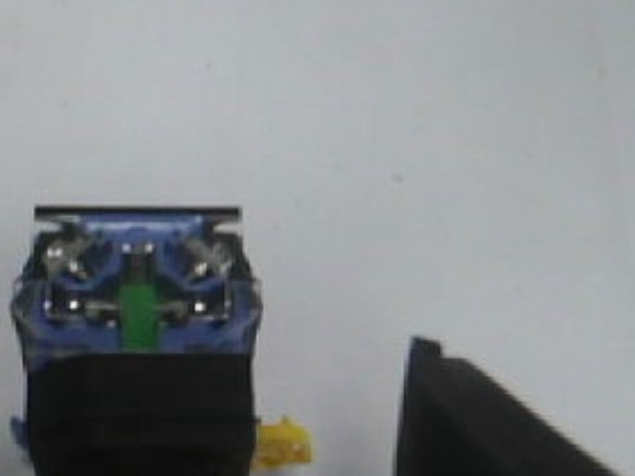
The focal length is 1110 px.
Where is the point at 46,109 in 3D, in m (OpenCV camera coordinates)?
(-0.053, -0.025, 0.213)

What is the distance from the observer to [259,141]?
0.21 meters

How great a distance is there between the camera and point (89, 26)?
22.3 cm

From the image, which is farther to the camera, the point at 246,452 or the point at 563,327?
the point at 563,327

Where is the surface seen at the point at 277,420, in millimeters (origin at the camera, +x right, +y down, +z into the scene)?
(-7, 31, 192)

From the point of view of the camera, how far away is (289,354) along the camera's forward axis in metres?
0.20

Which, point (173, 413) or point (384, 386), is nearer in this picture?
point (173, 413)

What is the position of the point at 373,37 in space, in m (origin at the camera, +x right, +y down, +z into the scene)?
(0.011, -0.041, 0.229)

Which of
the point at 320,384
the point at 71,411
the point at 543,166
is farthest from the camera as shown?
the point at 543,166

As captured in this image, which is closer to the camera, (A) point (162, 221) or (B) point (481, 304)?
(A) point (162, 221)

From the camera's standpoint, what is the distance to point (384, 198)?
213 mm

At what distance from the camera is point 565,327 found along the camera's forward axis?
0.20 metres

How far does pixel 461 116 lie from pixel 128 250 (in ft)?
0.27

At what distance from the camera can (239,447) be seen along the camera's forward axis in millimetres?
156

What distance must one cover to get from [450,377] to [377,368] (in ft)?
0.26

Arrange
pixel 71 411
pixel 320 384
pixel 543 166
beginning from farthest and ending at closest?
pixel 543 166 > pixel 320 384 > pixel 71 411

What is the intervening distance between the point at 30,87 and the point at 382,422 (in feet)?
0.31

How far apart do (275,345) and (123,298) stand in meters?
0.04

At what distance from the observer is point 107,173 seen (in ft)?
0.68

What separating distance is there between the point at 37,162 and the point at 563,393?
0.340 feet

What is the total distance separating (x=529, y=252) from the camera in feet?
0.69

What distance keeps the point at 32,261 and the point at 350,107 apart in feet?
0.26

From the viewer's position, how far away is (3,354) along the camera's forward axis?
0.625 feet
